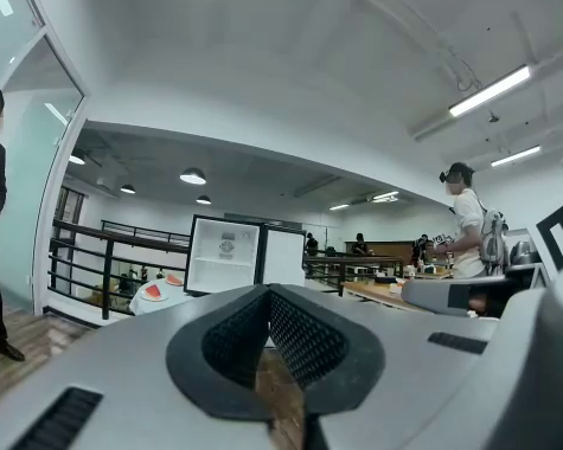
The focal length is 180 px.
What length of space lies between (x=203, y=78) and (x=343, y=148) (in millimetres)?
2011

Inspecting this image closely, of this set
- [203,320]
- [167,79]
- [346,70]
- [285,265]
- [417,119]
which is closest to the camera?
[203,320]

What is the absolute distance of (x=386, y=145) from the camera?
262.2 cm

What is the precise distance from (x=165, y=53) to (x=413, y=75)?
3.601m

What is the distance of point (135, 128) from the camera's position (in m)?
1.329

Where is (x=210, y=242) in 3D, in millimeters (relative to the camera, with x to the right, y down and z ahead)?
(-464, 121, 1131)

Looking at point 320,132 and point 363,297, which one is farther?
point 320,132

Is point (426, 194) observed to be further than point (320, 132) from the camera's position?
Yes

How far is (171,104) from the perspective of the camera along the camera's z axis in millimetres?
1438

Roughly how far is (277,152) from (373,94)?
7.117 feet

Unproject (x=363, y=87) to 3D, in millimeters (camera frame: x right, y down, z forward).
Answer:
(1378, -2159, 2255)

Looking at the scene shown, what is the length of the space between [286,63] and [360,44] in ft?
3.574

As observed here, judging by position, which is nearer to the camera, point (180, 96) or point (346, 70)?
point (180, 96)

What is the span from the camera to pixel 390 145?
266.5 centimetres

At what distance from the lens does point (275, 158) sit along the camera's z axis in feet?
6.469

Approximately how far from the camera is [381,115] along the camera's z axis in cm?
266.6

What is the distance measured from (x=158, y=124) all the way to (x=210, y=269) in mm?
1524

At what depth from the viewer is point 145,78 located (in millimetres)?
1309

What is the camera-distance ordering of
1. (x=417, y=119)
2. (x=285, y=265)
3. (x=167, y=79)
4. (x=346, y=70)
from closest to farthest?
(x=285, y=265), (x=167, y=79), (x=346, y=70), (x=417, y=119)

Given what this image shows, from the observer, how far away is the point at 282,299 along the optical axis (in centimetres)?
10.1

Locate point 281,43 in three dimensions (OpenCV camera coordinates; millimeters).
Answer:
(54, -2375, 1647)

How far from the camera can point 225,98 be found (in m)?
1.672

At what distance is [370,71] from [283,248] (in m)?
2.870
